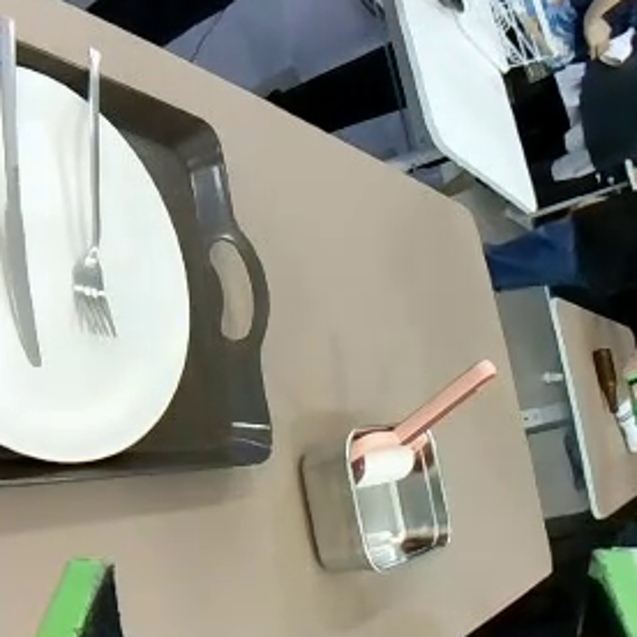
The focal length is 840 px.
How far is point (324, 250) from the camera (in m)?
0.857
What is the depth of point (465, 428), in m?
1.071
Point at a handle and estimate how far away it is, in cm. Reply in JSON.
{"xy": [485, 370], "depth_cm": 72.7}
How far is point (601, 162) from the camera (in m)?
3.078
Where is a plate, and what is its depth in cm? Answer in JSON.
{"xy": [100, 393], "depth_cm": 50.8}
